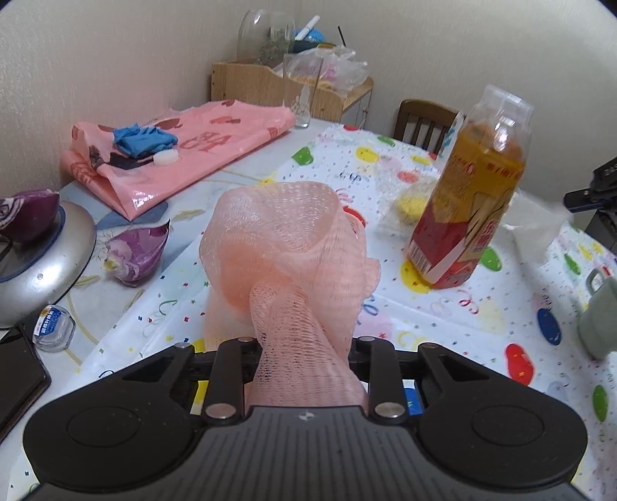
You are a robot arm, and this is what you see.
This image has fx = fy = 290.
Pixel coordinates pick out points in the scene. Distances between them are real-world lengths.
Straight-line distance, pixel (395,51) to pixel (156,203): 108.1 centimeters.
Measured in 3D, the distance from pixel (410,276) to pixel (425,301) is 3.1 centimeters.
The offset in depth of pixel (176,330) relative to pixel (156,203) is -10.5 centimeters.
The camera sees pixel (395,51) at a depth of 88.2 centimeters.
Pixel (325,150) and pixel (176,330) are 36.6 centimeters apart.
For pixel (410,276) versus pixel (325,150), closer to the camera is pixel (410,276).
